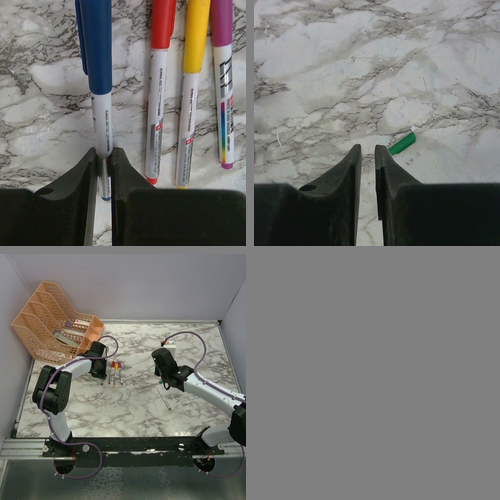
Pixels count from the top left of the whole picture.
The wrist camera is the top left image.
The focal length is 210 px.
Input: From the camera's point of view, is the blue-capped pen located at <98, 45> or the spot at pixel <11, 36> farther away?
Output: spot at pixel <11, 36>
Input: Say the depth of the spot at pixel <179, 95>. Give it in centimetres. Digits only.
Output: 14.5
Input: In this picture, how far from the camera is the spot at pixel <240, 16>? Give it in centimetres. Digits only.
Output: 13.0
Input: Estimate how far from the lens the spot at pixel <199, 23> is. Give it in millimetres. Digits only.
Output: 117
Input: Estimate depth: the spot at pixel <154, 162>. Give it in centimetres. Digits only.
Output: 15.4
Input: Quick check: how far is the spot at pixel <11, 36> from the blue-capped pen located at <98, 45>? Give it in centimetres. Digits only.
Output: 6.2
